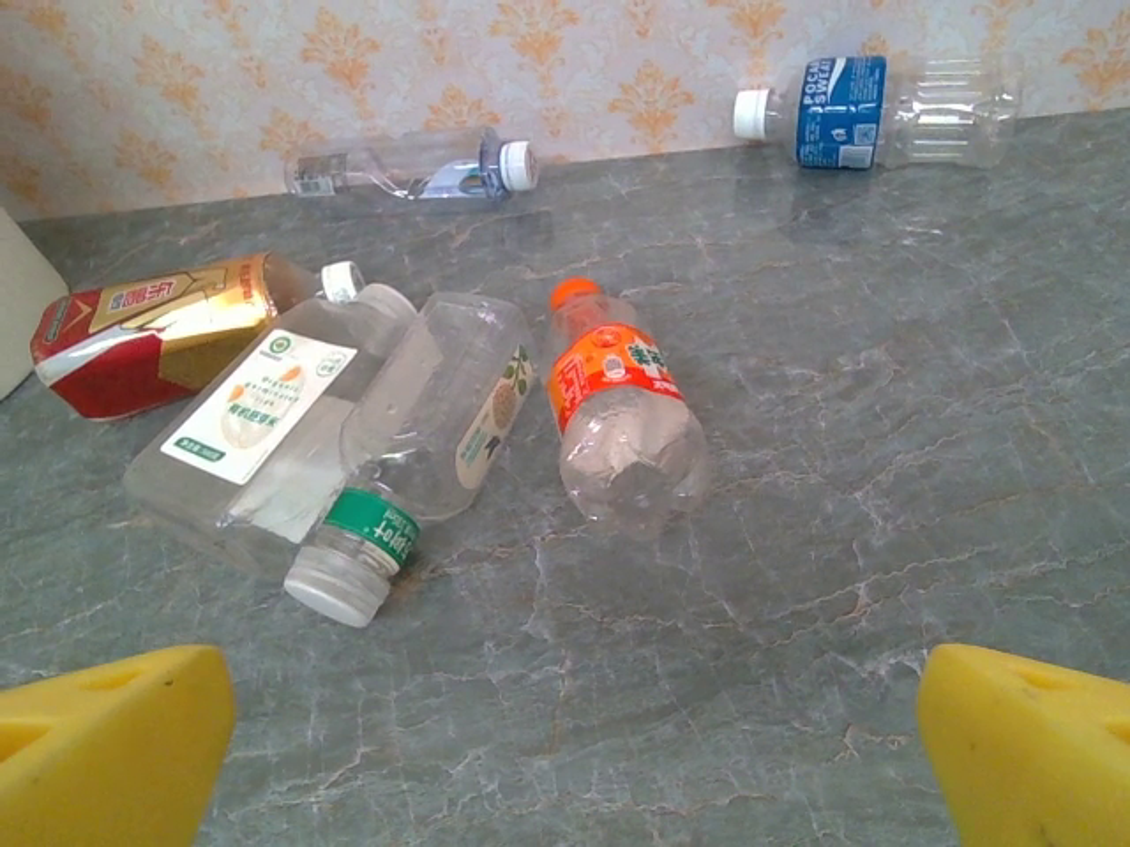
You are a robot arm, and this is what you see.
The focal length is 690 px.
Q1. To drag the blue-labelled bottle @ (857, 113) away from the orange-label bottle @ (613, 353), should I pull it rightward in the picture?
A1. yes

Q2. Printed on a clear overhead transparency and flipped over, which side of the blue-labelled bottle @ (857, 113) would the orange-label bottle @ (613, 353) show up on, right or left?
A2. right

